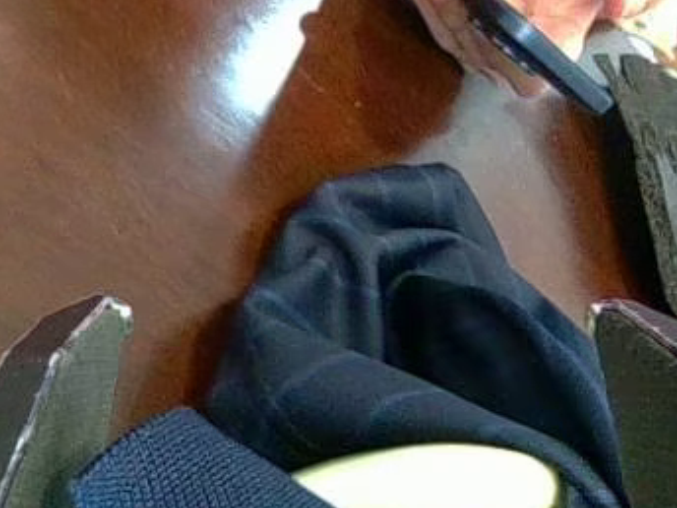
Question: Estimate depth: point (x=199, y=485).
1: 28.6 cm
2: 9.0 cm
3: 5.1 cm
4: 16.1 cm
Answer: 2

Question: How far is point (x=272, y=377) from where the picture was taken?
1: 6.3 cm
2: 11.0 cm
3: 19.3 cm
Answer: 3

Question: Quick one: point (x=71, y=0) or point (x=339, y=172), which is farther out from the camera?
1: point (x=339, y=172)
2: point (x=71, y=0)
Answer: 1

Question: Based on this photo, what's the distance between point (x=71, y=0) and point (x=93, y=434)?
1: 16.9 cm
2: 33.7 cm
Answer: 1

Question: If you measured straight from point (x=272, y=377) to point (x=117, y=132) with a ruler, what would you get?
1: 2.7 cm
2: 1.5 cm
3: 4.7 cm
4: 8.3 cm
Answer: 4

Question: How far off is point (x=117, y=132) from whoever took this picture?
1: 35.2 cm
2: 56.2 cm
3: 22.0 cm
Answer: 3

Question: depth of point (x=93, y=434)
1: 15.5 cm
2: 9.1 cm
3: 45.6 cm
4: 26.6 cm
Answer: 2

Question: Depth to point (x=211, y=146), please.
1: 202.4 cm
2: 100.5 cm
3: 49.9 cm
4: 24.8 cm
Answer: 4

